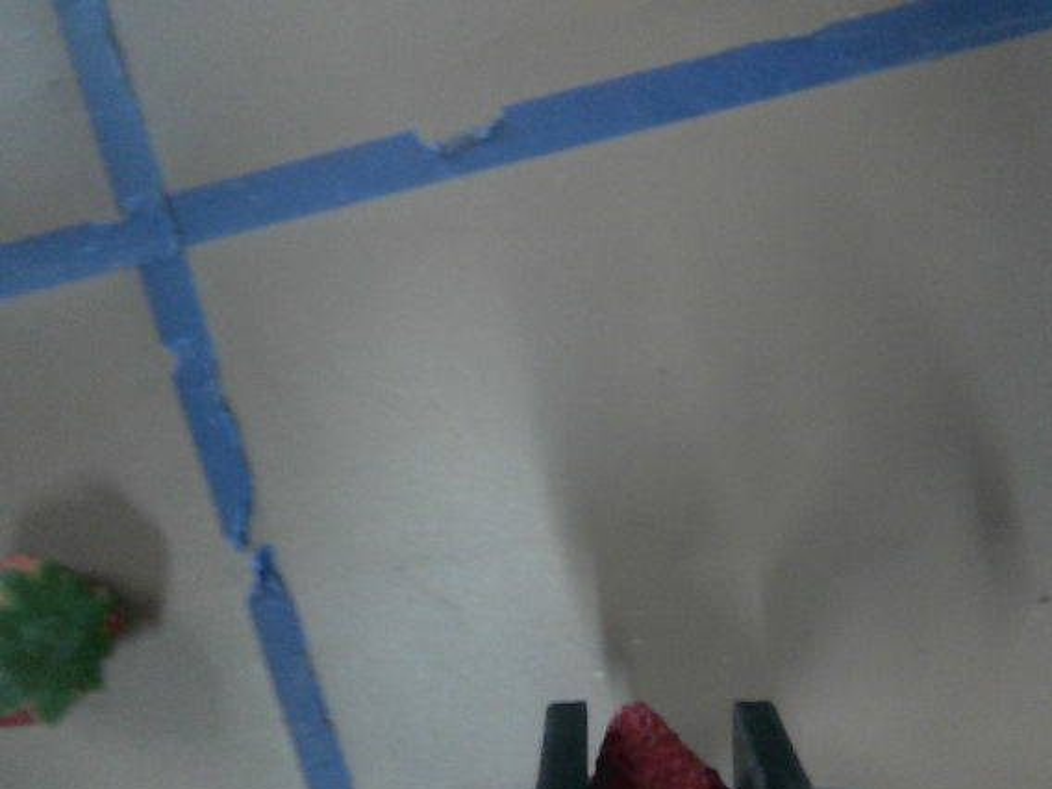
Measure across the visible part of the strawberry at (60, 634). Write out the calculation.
Real span ≈ 3.4 cm
Edges: (60, 565), (60, 717)
Span in the image = 717 - 565 = 152 px
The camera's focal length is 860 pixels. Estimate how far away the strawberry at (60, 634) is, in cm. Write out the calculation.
Distance from the camera = focal length × real span / span in the image = 860 × 3.4 / 152 = 19.2 cm
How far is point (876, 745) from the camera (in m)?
0.18
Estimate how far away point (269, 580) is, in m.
0.19
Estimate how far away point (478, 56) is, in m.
0.17
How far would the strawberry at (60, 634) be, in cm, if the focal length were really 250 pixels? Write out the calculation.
Distance from the camera = focal length × real span / span in the image = 250 × 3.4 / 152 = 5.6 cm
